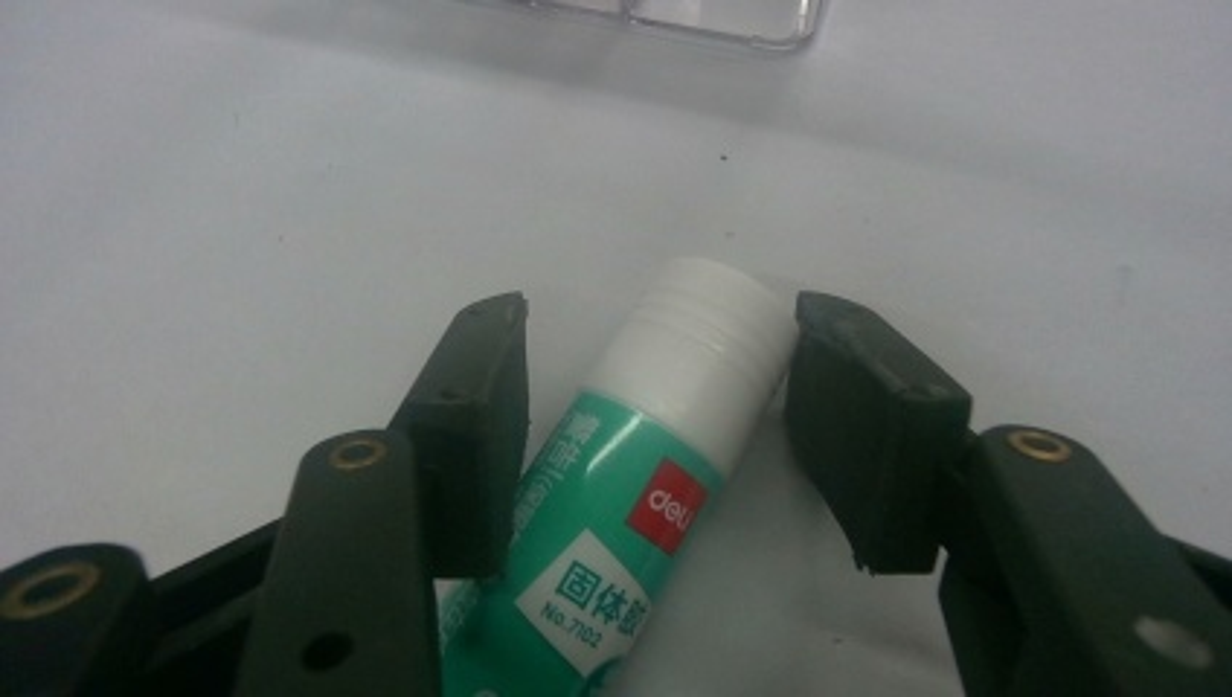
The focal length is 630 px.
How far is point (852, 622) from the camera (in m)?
0.094
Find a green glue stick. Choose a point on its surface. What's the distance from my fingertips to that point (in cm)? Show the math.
Where the fingertips would meet: at (665, 385), depth: about 11.2 cm
Green glue stick: at (640, 480), depth: about 8.1 cm
Forward = object depth - fingertip depth = 8.1 - 11.2 = -3.1 cm
Right of the fingertips: about -0.6 cm
Down from the fingertips: about 1.0 cm
Straight-line distance = sqrt(forward^2 + right^2 + down^2) = sqrt((-3.1)^2 + (-0.6)^2 + 1.0^2) = 3.3 cm
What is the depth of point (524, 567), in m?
0.071
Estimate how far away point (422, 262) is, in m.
0.127
